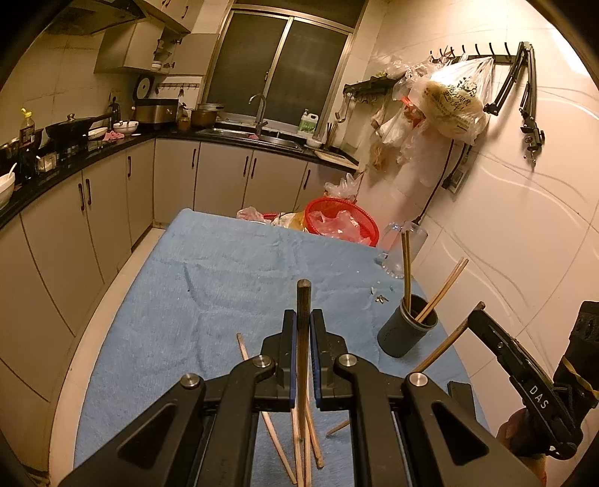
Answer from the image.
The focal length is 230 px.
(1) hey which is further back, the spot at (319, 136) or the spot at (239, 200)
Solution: spot at (319, 136)
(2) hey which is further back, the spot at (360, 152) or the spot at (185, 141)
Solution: spot at (360, 152)
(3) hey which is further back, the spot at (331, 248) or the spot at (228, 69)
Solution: spot at (228, 69)
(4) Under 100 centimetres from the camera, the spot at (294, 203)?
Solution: No.
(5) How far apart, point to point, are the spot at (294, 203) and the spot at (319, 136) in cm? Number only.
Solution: 76
